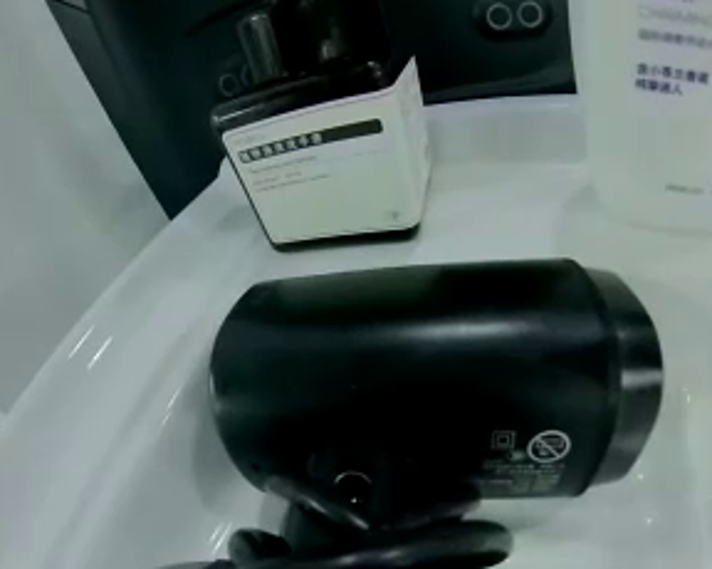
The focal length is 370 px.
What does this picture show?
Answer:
A black hair dryer with its cord bundled up lies on a glossy white surface, with a dark bottle bearing a white label behind it and part of a pale bottle at the right.
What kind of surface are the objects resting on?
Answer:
They are resting on a glossy white surface with a curved edge, like that of a sink.
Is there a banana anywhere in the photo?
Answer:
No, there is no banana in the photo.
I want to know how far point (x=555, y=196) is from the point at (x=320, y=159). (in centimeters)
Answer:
9.6cm
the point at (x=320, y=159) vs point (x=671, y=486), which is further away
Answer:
the point at (x=320, y=159)
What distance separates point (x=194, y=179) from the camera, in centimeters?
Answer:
39.0cm
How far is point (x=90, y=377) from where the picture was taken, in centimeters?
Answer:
13.1cm
